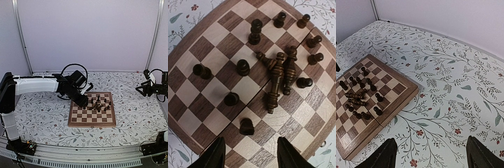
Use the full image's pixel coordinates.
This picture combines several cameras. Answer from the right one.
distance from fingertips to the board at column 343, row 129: 29.0 cm.
